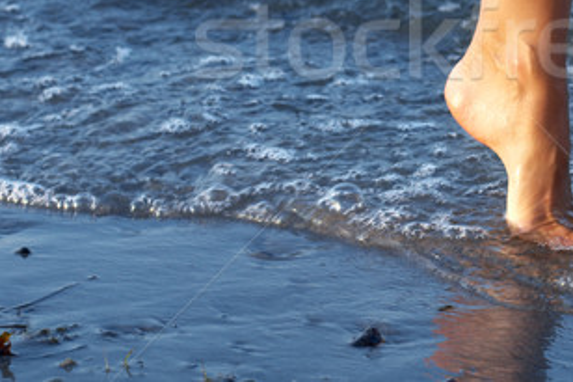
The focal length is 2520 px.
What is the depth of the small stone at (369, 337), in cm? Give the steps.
Edge pixels: (351, 346), (379, 328)
Actual size ≈ 2.4 cm
Size in the image = √((379 − 351)² + (346 − 328)²) = 33 px
Distance from the camera = focal length × actual size / size in the image = 2520 × 2.4 / 33 = 183.3 cm
